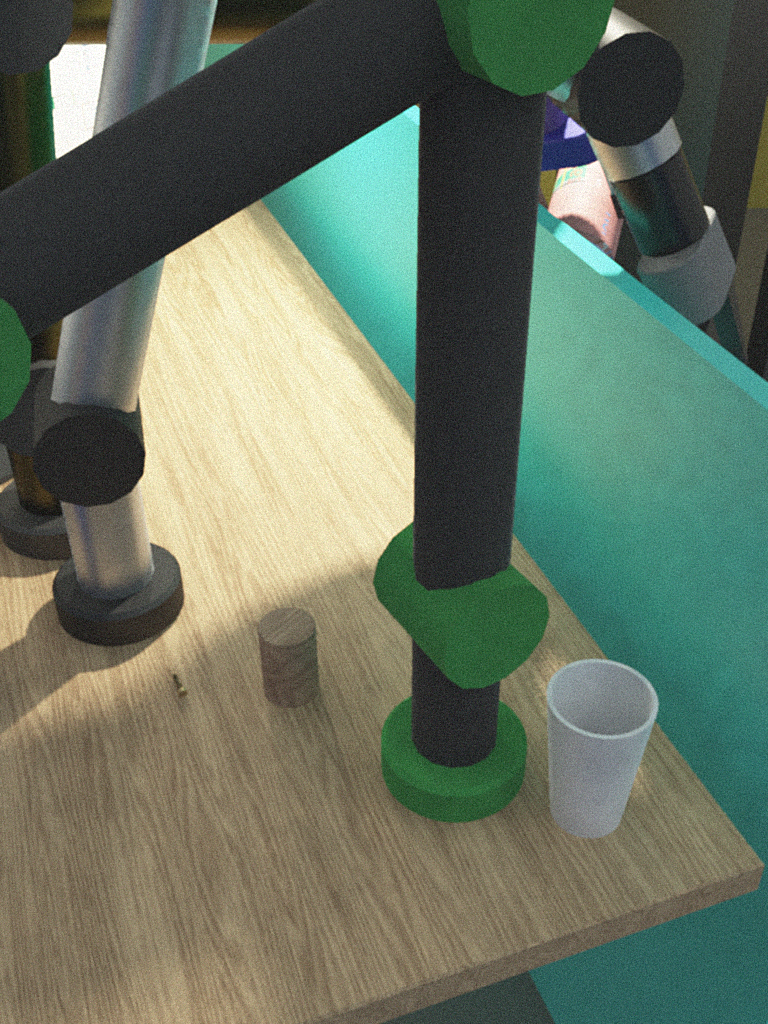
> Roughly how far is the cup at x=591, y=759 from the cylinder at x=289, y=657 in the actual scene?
24.0 centimetres
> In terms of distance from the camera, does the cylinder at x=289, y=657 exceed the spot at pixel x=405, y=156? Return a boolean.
False
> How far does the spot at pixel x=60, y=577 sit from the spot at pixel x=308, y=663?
23.8 centimetres
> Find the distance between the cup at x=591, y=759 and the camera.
71.9 centimetres
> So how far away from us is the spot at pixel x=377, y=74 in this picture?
49.2 centimetres
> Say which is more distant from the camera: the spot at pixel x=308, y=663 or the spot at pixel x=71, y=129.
The spot at pixel x=71, y=129
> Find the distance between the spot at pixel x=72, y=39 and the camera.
81.7 centimetres
